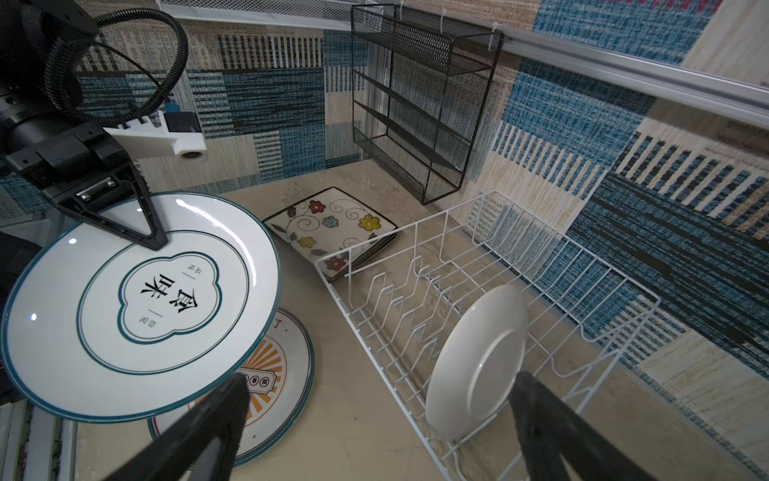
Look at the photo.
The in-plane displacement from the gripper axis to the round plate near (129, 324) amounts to 23 centimetres to the left and 8 centimetres down.
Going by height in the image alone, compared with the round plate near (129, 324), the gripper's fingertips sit lower.
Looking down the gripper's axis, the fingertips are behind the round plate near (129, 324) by 12 centimetres.
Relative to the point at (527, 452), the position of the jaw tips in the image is higher.
